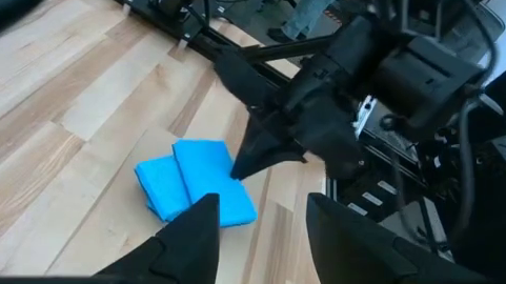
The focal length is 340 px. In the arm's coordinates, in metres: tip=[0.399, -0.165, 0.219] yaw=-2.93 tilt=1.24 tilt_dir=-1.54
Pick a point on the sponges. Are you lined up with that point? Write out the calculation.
Sponges: pixel (196, 182)
Spot straight below the gripper: below the picture
Error right in the picture: about 0.033 m
Error up in the picture: about 0.166 m
Picture right, in the arm's axes = (cos(yaw), sin(yaw)) = (cos(-2.93), sin(-2.93)) = (-0.978, -0.210)
Picture up, in the arm's axes = (-sin(yaw), cos(yaw)) = (0.210, -0.978)
Move = error right * picture right + error up * picture up = 0.033 * (-0.978, -0.210) + 0.166 * (0.210, -0.978) = (0.003, -0.169) m
Target = tip + move = (0.399, -0.165) + (0.003, -0.169) = (0.402, -0.334) m
Length of the move = sqrt(0.003^2 + (-0.169)^2) = 0.169 m
Lined up (within 0.02 m)? 0.169 >= 0.02, so no
